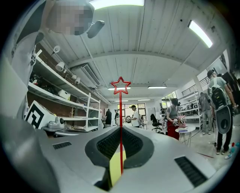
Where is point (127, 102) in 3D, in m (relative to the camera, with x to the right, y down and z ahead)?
(0.655, 0.563, 5.490)

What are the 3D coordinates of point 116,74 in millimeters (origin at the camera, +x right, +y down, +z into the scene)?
(-245, -1077, 2708)

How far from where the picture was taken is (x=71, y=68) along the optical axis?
68.88 inches

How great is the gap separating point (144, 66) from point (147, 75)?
669 millimetres

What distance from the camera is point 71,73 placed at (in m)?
1.767

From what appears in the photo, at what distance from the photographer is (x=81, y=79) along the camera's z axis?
7.716 feet

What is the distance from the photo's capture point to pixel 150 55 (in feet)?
4.901

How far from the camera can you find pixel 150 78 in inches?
113.70

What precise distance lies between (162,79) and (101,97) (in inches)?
172.35

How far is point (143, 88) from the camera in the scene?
12.938 ft

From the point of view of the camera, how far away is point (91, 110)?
3019 millimetres

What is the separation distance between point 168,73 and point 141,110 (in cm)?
398.3

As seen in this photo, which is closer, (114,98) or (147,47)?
(147,47)

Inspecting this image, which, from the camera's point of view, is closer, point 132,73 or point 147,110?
point 132,73

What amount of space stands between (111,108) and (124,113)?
4.291 feet

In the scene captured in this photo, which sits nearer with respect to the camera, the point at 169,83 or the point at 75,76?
the point at 75,76

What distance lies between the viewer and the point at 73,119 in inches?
51.03
